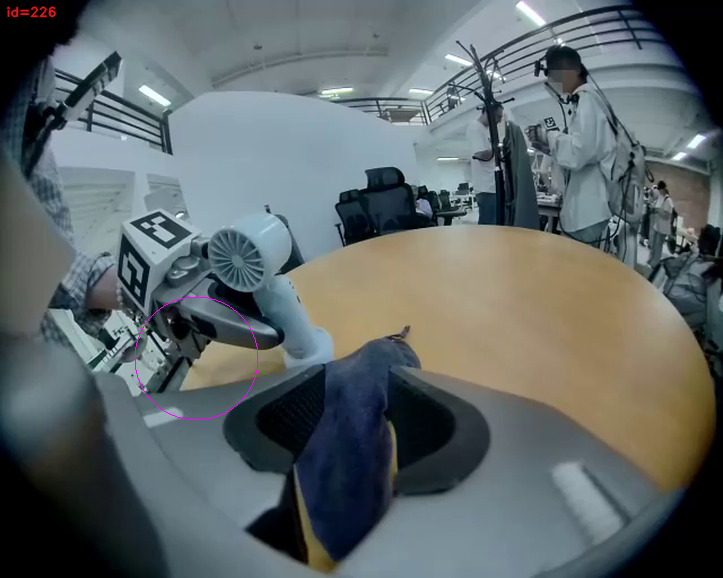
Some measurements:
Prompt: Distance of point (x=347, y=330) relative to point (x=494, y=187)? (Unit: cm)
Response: about 179.1 cm

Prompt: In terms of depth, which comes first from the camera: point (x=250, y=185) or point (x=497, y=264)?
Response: point (x=497, y=264)

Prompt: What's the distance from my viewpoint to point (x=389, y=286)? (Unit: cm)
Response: about 32.9 cm

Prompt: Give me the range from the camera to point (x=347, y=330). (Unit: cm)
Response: about 24.0 cm

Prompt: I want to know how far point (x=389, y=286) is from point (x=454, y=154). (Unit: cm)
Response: about 642.7 cm

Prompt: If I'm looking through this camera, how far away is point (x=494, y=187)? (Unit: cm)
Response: about 116.6 cm

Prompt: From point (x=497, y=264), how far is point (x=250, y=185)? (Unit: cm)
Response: about 272.5 cm

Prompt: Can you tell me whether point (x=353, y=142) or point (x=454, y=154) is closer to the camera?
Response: point (x=353, y=142)

